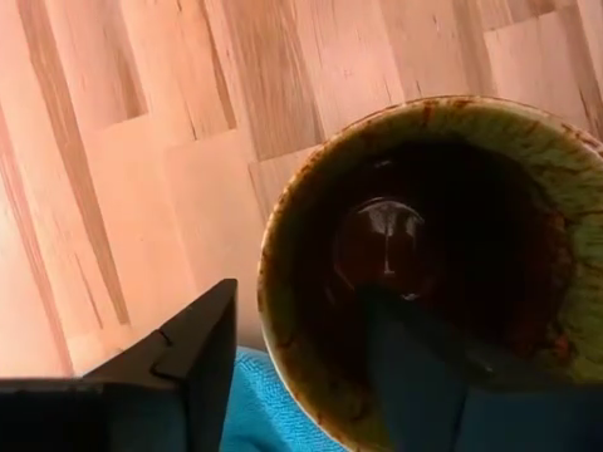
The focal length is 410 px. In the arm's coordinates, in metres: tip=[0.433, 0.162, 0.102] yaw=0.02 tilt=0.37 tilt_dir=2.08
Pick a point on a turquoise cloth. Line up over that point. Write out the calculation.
Turquoise cloth: at (268, 425)
Going straight down, the gripper lands at: (323, 260)
Offset right in the image ≈ -0.028 m
Offset up in the image ≈ -0.082 m
Image right, in the arm's axes = (cos(yaw), sin(yaw)) = (cos(0.02), sin(0.02)) = (1.000, 0.020)
Image up, in the arm's axes = (-sin(yaw), cos(yaw)) = (-0.020, 1.000)
Move = offset right × image right + offset up × image up = -0.028 × (1.000, 0.020) + (-0.082) × (-0.020, 1.000) = (-0.026, -0.083) m
Goal = tip + move = (0.433, 0.162) + (-0.026, -0.083) = (0.407, 0.079) m
Distance to move = √((-0.026)² + (-0.083)²) = 0.087 m
Already lined up (within 0.02 m)? 0.087 ≥ 0.02, so no
